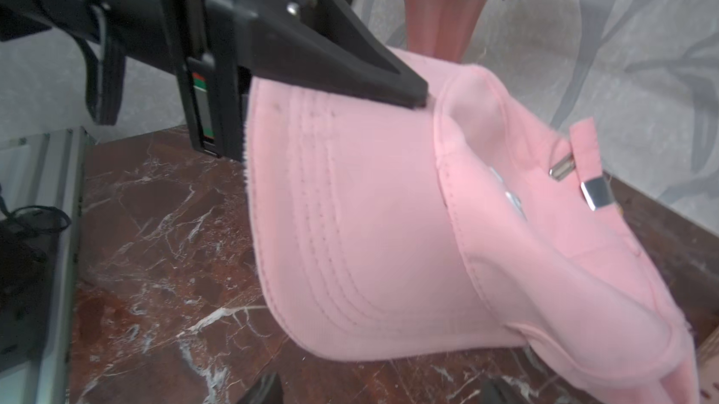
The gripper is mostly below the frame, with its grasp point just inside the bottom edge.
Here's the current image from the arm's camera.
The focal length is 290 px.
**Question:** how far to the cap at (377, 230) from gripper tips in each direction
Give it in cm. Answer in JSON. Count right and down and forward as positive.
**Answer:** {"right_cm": -0.2, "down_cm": -3.5, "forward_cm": 3.6}

